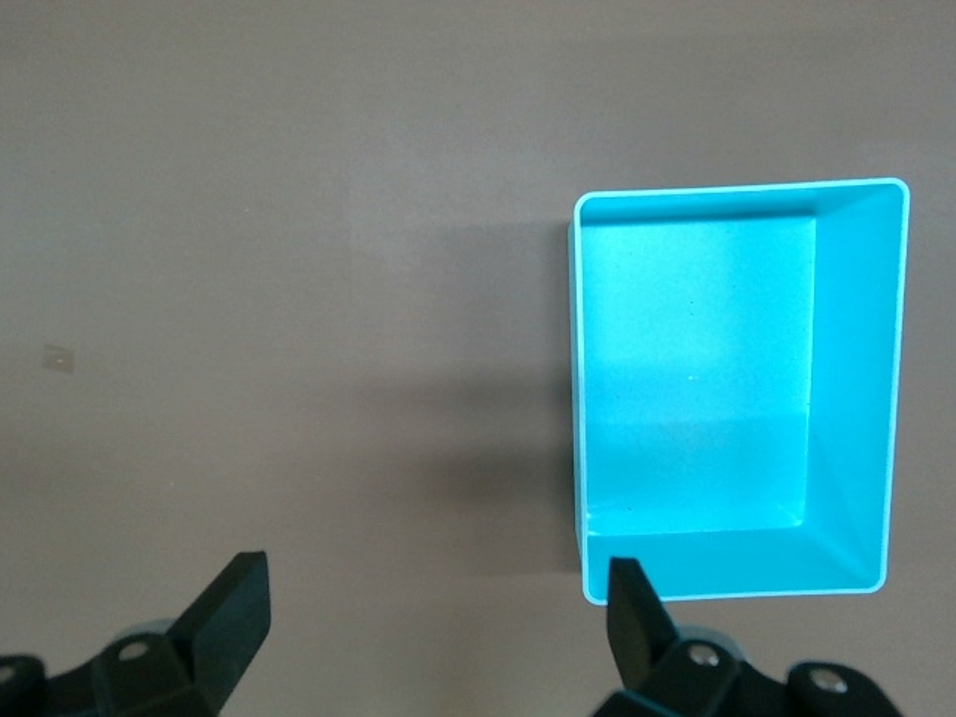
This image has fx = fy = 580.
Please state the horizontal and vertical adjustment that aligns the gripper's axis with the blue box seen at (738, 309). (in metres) right: 0.246 m; up: 0.064 m
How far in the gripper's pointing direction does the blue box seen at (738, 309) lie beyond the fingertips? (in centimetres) approximately 36.4 cm
